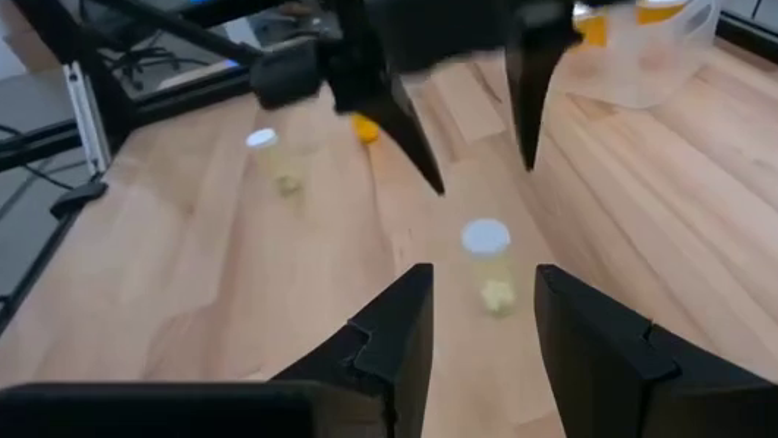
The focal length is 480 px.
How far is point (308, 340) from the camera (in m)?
0.314
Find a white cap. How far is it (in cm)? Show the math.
Position in the image: (485, 235)
Edge pixels: (462, 237), (509, 237)
Size in the image = 509 − 462 = 47 px
Physical size ≈ 2.6 cm
Depth = focal length × physical size ÷ size in the image = 480 × 2.6 ÷ 47 = 26.6 cm
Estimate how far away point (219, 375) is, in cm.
30.9
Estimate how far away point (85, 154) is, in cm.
64.0
